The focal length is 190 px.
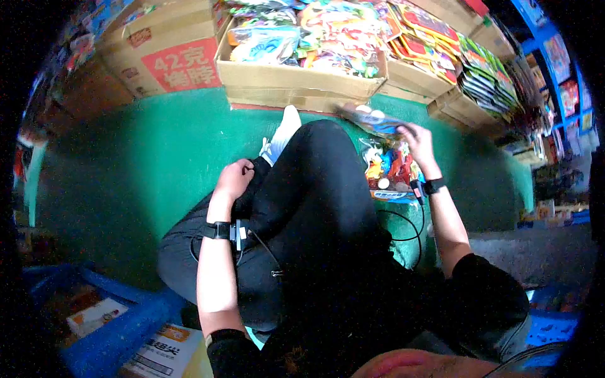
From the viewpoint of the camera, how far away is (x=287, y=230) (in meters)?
0.461

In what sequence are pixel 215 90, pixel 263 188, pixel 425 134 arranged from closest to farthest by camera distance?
pixel 425 134 < pixel 263 188 < pixel 215 90

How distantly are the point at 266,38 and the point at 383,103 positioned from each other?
0.561 meters

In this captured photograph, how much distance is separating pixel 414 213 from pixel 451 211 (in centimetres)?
33.7

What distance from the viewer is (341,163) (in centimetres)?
45.8

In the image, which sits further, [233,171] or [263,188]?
[263,188]

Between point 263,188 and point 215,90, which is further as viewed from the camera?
point 215,90

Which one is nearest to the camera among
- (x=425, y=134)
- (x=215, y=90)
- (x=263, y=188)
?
(x=425, y=134)

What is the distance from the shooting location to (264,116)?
0.656 meters

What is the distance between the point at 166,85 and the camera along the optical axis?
51.5 cm

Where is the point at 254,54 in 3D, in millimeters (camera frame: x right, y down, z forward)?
(-157, -408, 437)

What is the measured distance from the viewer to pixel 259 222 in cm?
48.1

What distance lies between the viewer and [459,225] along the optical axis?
14.55 inches

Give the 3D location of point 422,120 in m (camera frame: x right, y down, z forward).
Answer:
(0.572, -0.374, 0.807)

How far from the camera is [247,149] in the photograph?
0.628 m

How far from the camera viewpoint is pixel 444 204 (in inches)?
15.29

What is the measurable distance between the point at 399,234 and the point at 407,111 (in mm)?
586

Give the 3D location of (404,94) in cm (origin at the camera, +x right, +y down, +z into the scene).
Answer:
(43.7, -46.2, 72.5)

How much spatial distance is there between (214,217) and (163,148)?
0.437m

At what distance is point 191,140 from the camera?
0.573m

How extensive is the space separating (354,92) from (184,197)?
64.5 centimetres

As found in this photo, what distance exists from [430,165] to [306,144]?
0.318 meters
